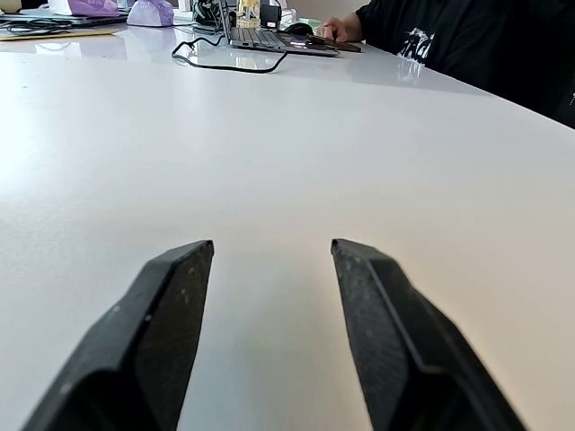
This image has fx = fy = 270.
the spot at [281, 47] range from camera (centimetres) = 60
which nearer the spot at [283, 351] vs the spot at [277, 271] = spot at [283, 351]
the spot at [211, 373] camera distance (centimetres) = 8
